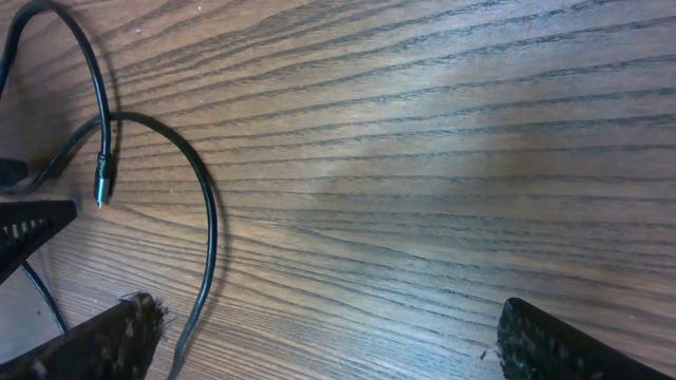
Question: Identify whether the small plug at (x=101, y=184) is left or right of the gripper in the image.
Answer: left

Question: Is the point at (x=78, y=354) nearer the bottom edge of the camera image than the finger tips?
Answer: yes

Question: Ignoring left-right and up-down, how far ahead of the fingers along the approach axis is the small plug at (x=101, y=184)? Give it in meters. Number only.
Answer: 0.133

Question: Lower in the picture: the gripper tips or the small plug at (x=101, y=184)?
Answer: the gripper tips

